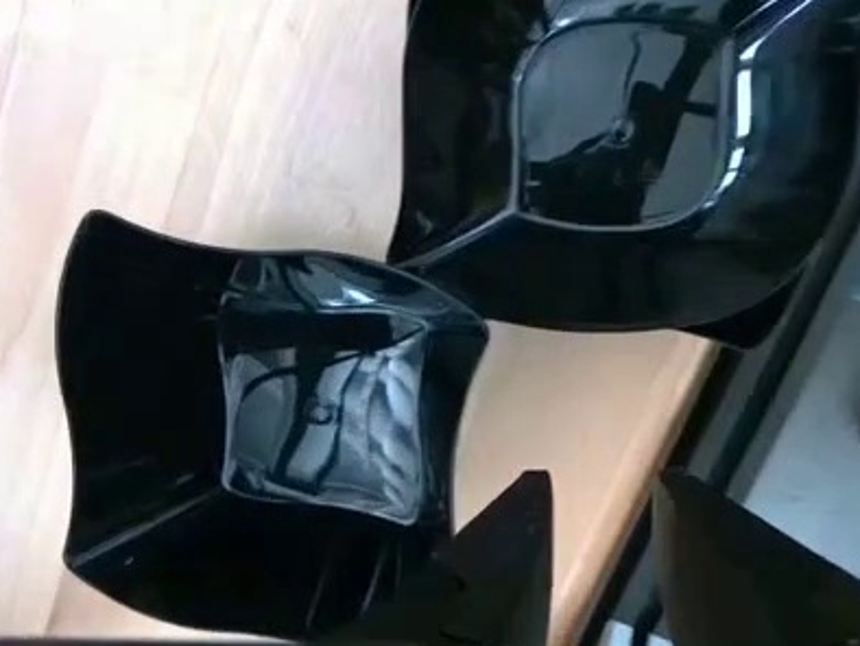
Should you shift left or right to be lined up with the glossy black squarish plate @ (269, 367)? -> left
How far does the arm still need to advance before the fingertips are even with the glossy black squarish plate @ (269, 367), in centimetres? Roughly is fine. Just the number. -> 6
